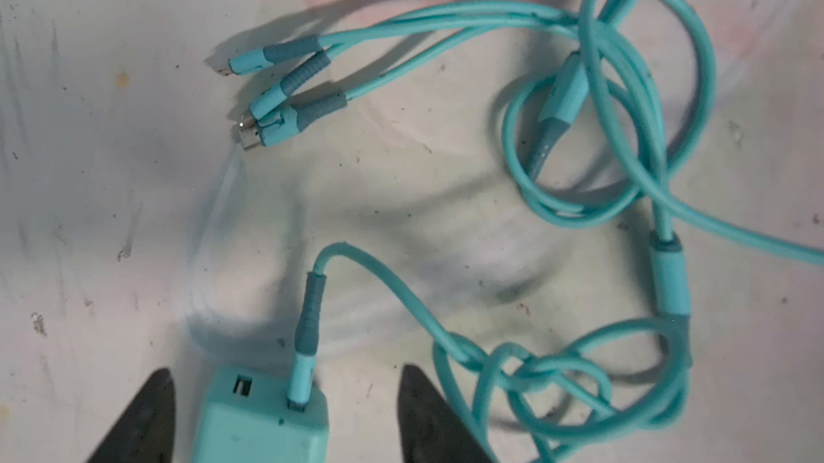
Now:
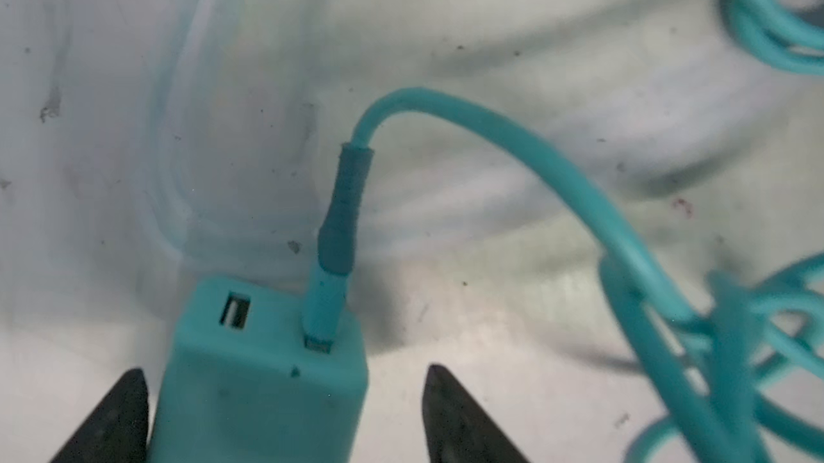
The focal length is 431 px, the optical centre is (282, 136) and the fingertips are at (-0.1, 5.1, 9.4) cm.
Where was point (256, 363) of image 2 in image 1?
[256, 418]
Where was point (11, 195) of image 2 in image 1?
[92, 311]
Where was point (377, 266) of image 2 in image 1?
[336, 355]
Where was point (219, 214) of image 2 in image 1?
[231, 321]
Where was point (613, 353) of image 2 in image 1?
[500, 415]
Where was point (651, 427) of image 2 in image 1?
out of view
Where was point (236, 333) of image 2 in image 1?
[244, 399]
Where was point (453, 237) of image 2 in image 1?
[384, 333]
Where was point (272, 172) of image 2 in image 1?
[266, 291]
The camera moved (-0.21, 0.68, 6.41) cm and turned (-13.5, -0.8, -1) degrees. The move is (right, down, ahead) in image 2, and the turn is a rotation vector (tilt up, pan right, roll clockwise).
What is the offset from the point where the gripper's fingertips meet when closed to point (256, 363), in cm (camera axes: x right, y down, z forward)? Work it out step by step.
Match in image 1: (256, 418)
Lens distortion: small, but non-square pixels can throw off triangulation
Depth by eye ≈ 8.1 cm
Right of the camera ≈ -0.5 cm
Down from the camera ≈ 3.9 cm
Offset = (right, down, depth) - fingertips = (-0.5, 3.9, 8.1) - (-0.1, 5.1, 9.4) = (-0.4, -1.2, -1.3) cm
Between the fingers? maybe
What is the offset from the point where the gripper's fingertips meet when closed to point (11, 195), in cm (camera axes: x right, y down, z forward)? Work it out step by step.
Match in image 1: (92, 311)
Lens distortion: small
With the camera's turn undone = (92, 311) rotated by (13.5, 0.8, 1) degrees = (109, 198)
Shift in x = 109 - 11 = 98 px
Pixels from centre = 109 - 282 = -173 px
Depth = (focal length · move right - pixels from centre · move ahead) / shift = (431 · (-0.21) - (-173) · 6.41) / 98 = (-90.51 - (-1108.93)) / 98 = 1018.42 / 98 = 10.4 cm
Right of the camera = (x - centre x) · depth / focal length = (11 - 282) · 10.4 / 431 = -6.5 cm
Down from the camera = (y - centre y) · depth / focal length = (195 - 136) · 10.4 / 431 = 1.4 cm
Offset = (right, down, depth) - fingertips = (-6.5, 1.4, 10.4) - (-0.1, 5.1, 9.4) = (-6.4, -3.7, 1.0) cm
Between the fingers? no
